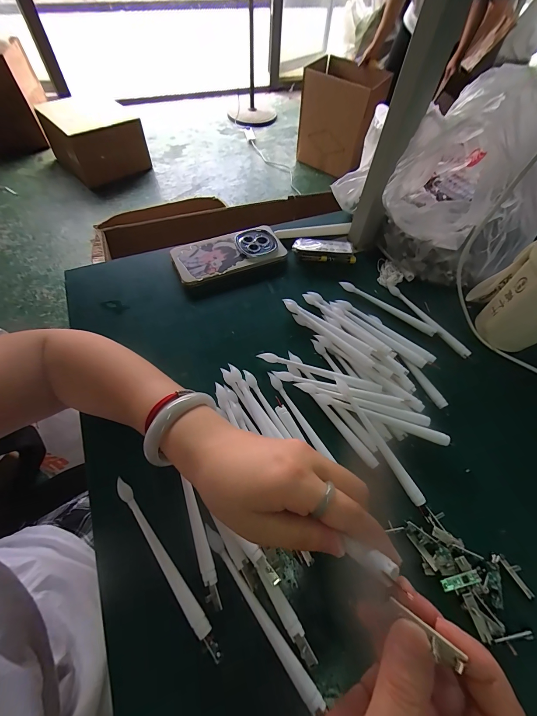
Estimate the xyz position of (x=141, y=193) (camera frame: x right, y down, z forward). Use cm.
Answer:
(-79.0, -102.4, 183.5)

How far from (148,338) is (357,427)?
27.6cm

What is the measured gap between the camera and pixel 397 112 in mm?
336

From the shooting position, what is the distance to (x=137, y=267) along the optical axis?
42.7cm

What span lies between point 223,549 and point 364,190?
47.7 cm

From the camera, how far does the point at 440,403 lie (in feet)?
1.107

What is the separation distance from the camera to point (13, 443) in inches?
17.50

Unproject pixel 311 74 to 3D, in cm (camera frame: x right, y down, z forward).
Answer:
(26.5, -176.2, 183.3)

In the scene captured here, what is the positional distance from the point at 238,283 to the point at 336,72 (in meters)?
2.289

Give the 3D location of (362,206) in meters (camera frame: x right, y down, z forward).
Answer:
(0.142, -0.229, 0.446)

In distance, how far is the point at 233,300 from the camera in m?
0.412

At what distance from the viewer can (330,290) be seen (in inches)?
16.92

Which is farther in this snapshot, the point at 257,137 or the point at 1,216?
the point at 257,137

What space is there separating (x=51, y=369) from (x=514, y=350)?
52.5 centimetres

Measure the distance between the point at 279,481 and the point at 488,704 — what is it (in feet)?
0.385

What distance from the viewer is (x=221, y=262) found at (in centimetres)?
43.5

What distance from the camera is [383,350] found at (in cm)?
34.3

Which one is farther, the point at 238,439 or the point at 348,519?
the point at 238,439

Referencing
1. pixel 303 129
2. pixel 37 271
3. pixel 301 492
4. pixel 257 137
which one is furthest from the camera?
pixel 257 137

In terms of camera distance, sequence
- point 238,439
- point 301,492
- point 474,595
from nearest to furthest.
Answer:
point 301,492 → point 238,439 → point 474,595

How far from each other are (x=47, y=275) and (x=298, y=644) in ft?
5.889

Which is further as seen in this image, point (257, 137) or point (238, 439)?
point (257, 137)

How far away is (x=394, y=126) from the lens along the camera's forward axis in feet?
1.145
